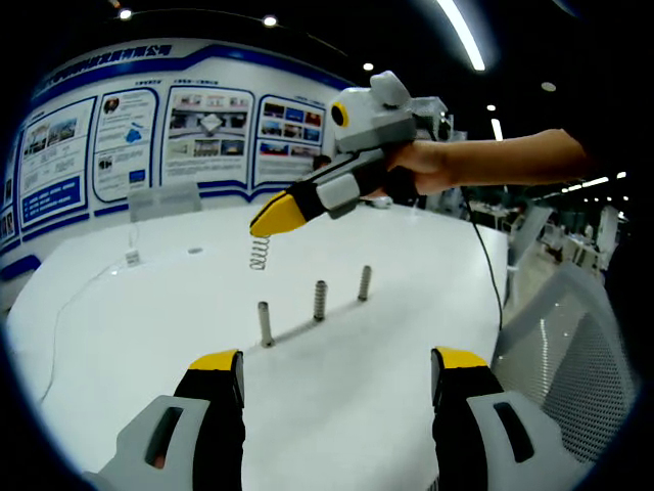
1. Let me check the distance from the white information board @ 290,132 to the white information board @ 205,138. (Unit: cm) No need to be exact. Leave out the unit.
103
